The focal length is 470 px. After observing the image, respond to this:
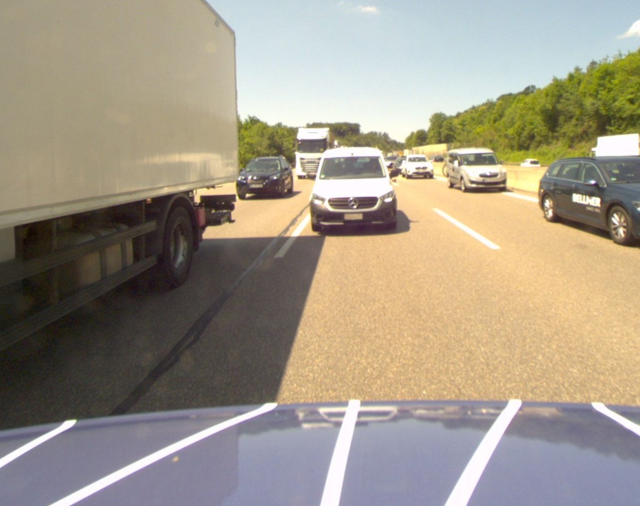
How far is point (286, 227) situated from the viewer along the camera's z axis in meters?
11.8

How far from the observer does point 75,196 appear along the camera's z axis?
12.4ft

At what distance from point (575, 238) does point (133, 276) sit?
772 centimetres

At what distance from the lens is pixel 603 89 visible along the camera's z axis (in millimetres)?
60688

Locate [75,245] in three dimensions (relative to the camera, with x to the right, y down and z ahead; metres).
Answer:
(-2.20, -0.10, 4.55)

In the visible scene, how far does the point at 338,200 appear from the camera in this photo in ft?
30.3

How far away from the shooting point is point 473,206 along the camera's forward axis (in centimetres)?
1449

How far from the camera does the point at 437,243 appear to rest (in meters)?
8.96

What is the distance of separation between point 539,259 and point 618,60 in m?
78.6

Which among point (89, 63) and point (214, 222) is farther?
point (214, 222)

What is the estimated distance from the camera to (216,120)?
7456 mm

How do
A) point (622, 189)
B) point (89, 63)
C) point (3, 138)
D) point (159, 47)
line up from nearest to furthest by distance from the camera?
point (3, 138) → point (89, 63) → point (159, 47) → point (622, 189)

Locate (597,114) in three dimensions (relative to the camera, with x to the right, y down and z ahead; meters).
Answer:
(41.23, -20.30, 65.03)

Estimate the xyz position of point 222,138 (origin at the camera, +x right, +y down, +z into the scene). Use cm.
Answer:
(-159, -190, 775)

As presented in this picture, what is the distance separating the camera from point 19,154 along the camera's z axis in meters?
3.13

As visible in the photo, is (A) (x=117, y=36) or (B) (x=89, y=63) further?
(A) (x=117, y=36)

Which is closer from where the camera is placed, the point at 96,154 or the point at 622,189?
the point at 96,154

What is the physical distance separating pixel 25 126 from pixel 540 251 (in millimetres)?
7440

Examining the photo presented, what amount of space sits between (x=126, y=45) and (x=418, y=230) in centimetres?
750

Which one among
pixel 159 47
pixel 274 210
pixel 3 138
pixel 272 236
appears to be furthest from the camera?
pixel 274 210

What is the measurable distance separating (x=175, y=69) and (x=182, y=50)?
36cm

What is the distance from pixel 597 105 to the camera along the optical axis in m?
62.4

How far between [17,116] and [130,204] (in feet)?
5.34
